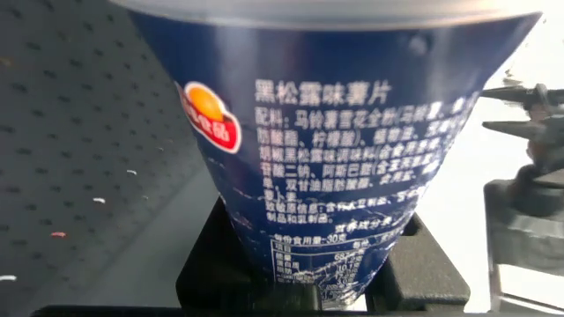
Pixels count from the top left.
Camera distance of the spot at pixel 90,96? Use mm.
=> about 289 mm
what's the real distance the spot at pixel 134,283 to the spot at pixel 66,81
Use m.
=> about 0.243 m
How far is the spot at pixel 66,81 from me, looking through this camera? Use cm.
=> about 26.3 cm
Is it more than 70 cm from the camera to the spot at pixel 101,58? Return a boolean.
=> false
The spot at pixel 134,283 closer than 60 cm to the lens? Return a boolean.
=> true
